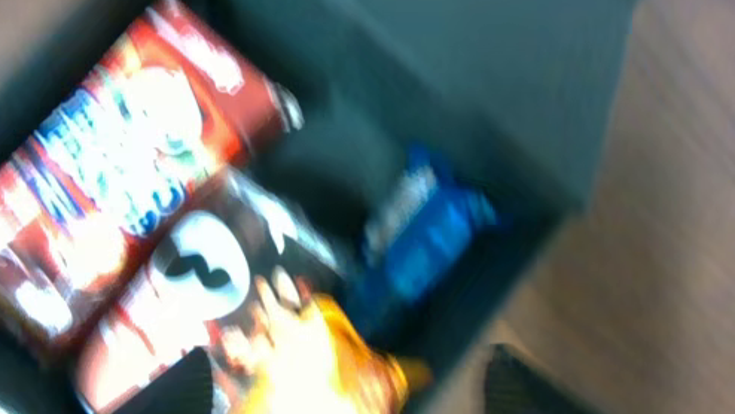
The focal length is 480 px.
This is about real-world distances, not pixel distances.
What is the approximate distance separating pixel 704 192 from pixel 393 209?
232mm

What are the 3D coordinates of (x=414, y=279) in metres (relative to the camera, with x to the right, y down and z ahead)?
(0.020, 0.032, 0.214)

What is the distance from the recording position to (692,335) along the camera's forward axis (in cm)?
32.3

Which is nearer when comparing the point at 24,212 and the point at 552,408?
the point at 552,408

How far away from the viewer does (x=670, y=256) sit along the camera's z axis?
320 mm

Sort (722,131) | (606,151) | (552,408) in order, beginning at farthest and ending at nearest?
(722,131) > (606,151) > (552,408)

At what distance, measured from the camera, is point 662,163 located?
321mm

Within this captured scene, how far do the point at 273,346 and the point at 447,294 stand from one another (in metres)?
0.09

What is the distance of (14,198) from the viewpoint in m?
0.17

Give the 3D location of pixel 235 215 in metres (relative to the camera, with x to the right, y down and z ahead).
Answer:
(-0.051, 0.003, 0.184)

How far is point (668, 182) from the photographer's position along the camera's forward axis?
1.056 feet

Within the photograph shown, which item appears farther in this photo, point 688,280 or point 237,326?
point 688,280

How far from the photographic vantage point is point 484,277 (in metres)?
0.21

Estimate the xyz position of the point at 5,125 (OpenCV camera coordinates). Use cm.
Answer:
(-13.0, -2.9, 16.5)

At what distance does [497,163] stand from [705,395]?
24.7 cm

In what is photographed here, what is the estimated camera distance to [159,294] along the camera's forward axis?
0.18 meters

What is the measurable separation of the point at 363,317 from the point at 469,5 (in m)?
0.15

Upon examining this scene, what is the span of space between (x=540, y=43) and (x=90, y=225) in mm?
219

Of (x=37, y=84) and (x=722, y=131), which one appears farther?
(x=722, y=131)

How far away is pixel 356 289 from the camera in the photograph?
0.21 meters

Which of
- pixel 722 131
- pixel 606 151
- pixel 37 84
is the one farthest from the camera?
pixel 722 131

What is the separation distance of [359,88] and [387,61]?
0.03m

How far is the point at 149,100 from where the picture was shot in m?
0.18
